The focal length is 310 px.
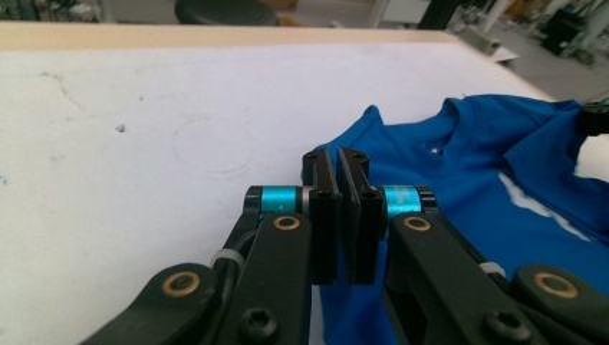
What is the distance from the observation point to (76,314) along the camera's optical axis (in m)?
0.117

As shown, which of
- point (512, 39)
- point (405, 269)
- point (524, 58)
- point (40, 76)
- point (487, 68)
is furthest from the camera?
point (512, 39)

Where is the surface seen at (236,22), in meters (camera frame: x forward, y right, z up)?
(0.875, -0.193, 0.424)

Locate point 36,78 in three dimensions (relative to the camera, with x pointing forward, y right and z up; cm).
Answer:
(19.4, -16.8, 5.9)

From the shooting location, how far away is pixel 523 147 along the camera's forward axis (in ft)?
0.841

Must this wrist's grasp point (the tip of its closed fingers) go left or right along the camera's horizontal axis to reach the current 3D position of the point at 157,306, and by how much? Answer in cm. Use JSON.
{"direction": "left", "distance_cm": 3.4}

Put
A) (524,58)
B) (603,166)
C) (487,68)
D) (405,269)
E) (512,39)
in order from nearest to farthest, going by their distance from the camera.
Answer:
(405,269), (603,166), (487,68), (524,58), (512,39)

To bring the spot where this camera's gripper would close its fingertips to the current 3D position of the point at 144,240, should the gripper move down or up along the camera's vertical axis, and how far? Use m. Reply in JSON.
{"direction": "down", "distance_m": 0.024}

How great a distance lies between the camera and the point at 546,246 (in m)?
0.217

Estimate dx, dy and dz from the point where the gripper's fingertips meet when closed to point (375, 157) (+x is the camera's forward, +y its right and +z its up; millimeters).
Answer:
(107, 41, 18)

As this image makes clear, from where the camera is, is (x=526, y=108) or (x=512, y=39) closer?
(x=526, y=108)

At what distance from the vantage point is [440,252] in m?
0.062

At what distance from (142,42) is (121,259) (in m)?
0.195

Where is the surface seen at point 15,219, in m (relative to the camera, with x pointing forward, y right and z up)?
(0.134, -0.125, -0.020)

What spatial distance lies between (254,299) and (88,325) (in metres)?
0.103

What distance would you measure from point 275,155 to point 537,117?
0.232m

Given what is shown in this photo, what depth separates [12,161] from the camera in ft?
0.497

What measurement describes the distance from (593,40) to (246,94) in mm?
5188

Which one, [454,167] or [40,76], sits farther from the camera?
[454,167]

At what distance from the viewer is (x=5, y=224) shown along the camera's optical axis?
13.1 centimetres

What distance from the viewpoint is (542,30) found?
3.682 m

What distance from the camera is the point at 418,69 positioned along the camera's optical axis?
38.1 cm

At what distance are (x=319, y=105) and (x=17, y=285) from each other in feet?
0.701

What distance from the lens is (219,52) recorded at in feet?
0.910

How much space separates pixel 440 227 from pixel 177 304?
0.056m

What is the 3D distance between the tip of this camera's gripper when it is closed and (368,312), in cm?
5.8

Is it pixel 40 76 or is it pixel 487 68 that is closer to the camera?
pixel 40 76
